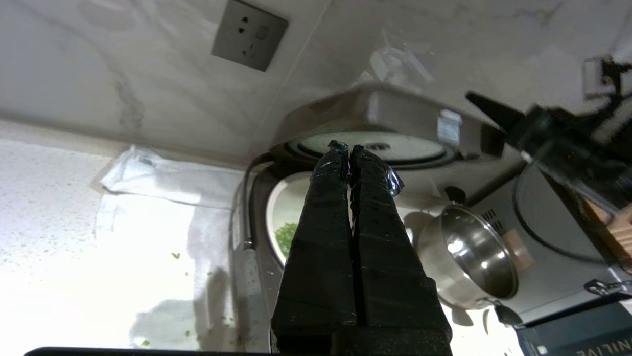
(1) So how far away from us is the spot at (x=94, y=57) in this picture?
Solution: About 483 mm.
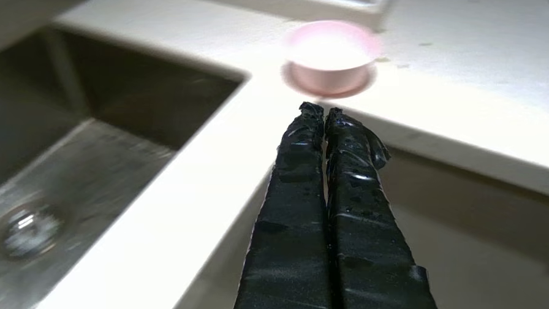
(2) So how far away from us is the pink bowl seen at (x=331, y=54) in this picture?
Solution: About 557 mm.
